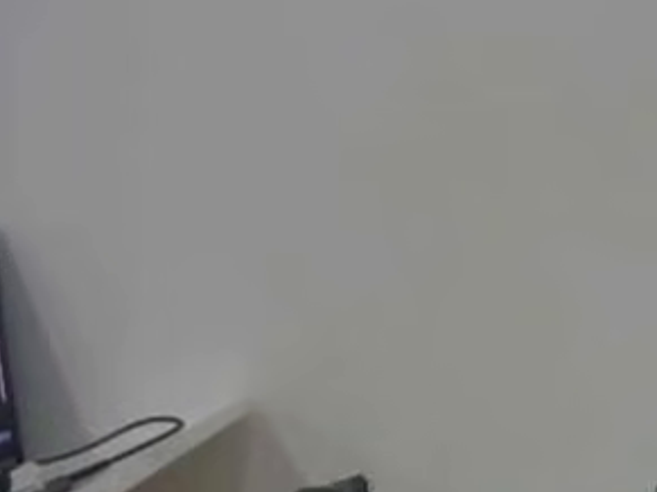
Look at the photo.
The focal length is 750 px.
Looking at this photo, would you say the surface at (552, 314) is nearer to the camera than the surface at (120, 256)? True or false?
True.
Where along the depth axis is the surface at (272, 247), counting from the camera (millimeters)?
About 737 millimeters.
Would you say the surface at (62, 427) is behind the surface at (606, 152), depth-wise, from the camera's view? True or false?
True.
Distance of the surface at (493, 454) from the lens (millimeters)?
It's about 668 millimeters away.
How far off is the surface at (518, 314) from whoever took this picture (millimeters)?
Looks like 656 millimeters.
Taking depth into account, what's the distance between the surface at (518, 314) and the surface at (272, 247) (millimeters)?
Estimated: 243 millimeters.
